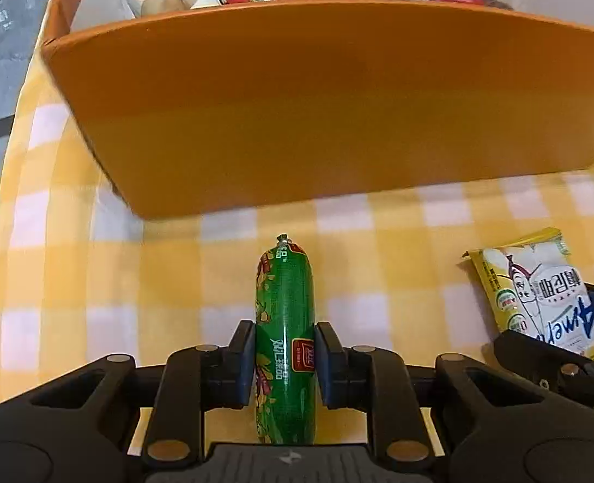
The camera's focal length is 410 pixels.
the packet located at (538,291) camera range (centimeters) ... 16
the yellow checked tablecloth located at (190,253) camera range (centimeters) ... 18
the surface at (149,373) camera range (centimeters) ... 10
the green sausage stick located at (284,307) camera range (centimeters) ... 14
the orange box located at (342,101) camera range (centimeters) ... 13
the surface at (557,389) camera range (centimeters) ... 11
